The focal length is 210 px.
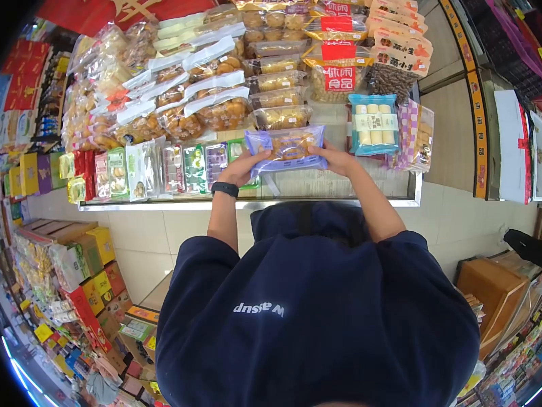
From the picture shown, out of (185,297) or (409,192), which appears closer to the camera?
(185,297)

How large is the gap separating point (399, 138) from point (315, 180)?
308 mm

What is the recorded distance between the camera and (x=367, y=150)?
540 mm

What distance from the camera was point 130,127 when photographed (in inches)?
21.75

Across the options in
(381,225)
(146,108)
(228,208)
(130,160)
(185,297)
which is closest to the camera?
(185,297)

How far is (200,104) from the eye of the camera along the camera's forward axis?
0.49m

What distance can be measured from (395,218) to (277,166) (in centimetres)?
29.6

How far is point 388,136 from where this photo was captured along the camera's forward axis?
513 millimetres

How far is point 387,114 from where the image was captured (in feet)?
1.58

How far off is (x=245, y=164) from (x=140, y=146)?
397 millimetres

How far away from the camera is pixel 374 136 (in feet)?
1.70

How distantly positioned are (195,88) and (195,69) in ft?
0.37

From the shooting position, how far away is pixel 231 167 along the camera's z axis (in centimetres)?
48.6

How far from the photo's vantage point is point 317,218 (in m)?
0.44

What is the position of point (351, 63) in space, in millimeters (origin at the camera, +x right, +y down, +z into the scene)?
(201, -370, 423)

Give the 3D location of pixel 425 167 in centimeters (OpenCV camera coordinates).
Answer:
(44.7, -11.0, 47.5)

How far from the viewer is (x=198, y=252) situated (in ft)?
1.19

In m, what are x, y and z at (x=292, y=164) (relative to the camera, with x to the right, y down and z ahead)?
(0.052, -0.094, 0.490)

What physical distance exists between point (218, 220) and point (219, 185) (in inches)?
3.32

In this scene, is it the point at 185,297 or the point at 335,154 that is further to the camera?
the point at 335,154

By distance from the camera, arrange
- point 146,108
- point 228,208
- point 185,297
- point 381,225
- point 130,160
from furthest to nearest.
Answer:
1. point 130,160
2. point 146,108
3. point 228,208
4. point 381,225
5. point 185,297

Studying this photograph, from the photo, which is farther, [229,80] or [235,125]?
[235,125]

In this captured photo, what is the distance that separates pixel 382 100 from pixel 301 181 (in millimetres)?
374
